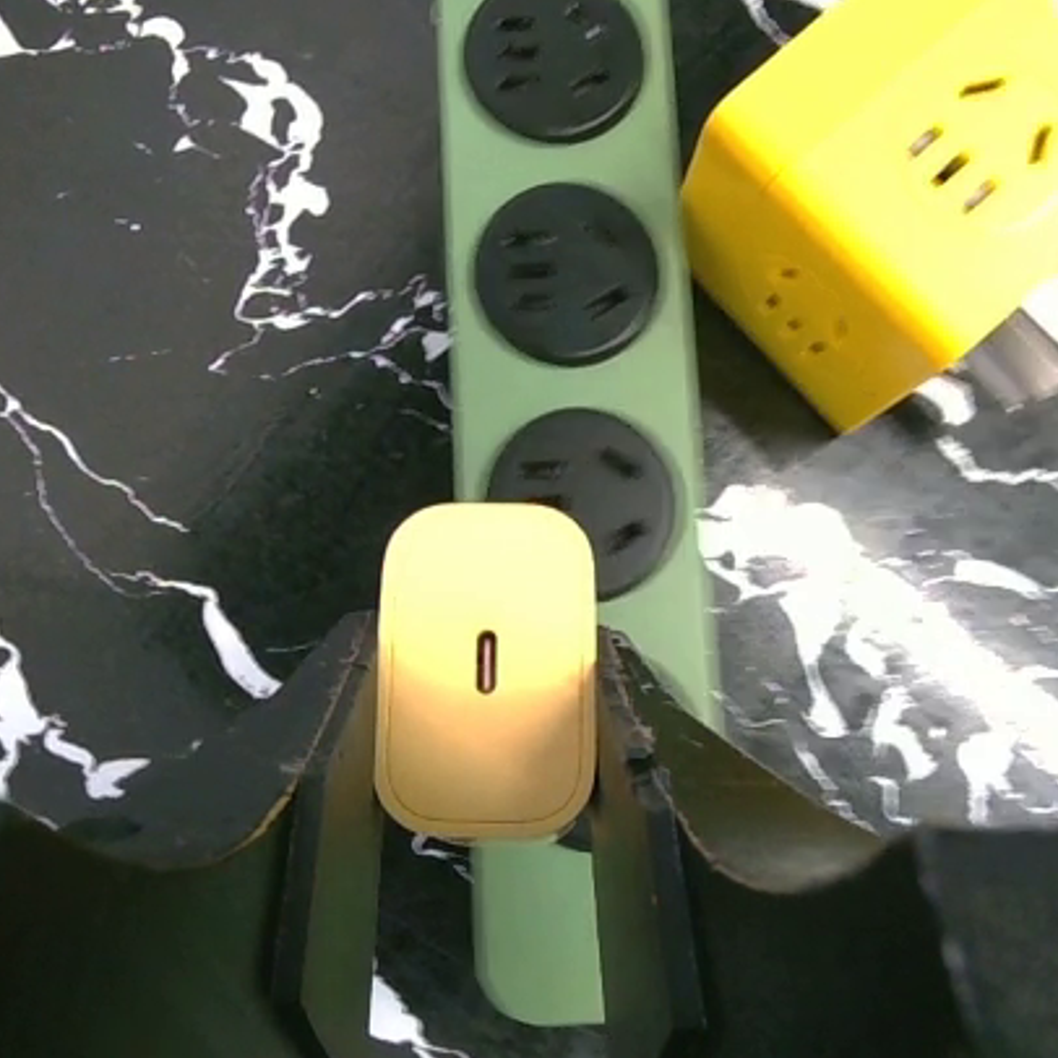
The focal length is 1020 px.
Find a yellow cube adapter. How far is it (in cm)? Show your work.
Pixel: (931, 152)
Opposite edges: (793, 42), (1028, 294)
Size in pixels = sqrt((1028 - 793)**2 + (294 - 42)**2) = 345 px
Real size ~ 5.7 cm
Depth = focal length * real size / size in pixels = 1020 * 5.7 / 345 = 16.9 cm
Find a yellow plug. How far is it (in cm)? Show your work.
Pixel: (491, 585)
Opposite edges: (486, 504), (486, 837)
Size in pixels = 837 - 504 = 333 px
Real size ~ 4.2 cm
Depth = focal length * real size / size in pixels = 1020 * 4.2 / 333 = 12.9 cm
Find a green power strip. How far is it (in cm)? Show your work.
Pixel: (519, 134)
Opposite edges: (450, 317), (690, 301)
Size in pixels = sqrt((690 - 450)**2 + (317 - 301)**2) = 241 px
Real size ~ 4.6 cm
Depth = focal length * real size / size in pixels = 1020 * 4.6 / 241 = 19.5 cm
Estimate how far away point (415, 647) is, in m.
0.129
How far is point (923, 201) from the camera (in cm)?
16.5
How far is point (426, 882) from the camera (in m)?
0.209
